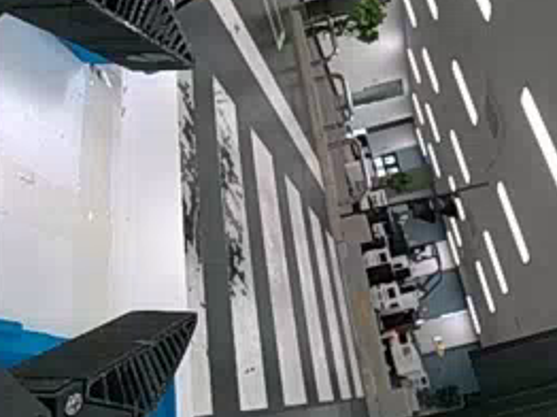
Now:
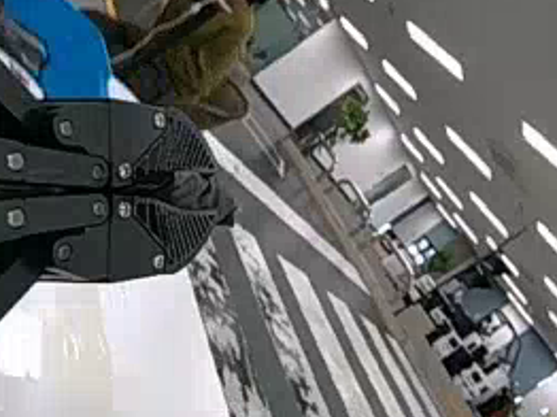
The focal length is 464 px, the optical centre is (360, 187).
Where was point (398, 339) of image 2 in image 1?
[335, 238]
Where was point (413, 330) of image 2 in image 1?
[351, 236]
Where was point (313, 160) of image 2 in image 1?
[314, 42]
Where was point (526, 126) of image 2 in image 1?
[526, 95]
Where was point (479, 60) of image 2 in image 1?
[511, 11]
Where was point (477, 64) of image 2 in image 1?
[507, 14]
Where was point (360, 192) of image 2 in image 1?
[348, 91]
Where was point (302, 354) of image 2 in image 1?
[246, 227]
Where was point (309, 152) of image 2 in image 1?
[313, 33]
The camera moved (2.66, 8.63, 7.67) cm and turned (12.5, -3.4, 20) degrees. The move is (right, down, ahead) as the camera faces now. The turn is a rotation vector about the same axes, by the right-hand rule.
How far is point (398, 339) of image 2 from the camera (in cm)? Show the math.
Same point in image 1: (335, 238)
Lens distortion: small
Corrected for the turn = (335, 238) rotated by (-12.5, 3.4, -20) degrees = (400, 344)
Disparity in y = 344 - 339 = 5 px, too small to triangulate
Depth ≈ 666.6 cm
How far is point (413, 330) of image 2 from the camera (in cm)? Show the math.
Same point in image 1: (351, 236)
Lens distortion: small
Corrected for the turn = (351, 236) rotated by (-12.5, 3.4, -20) degrees = (415, 336)
Disparity in y = 336 - 330 = 6 px, too small to triangulate
Depth ≈ 710.3 cm
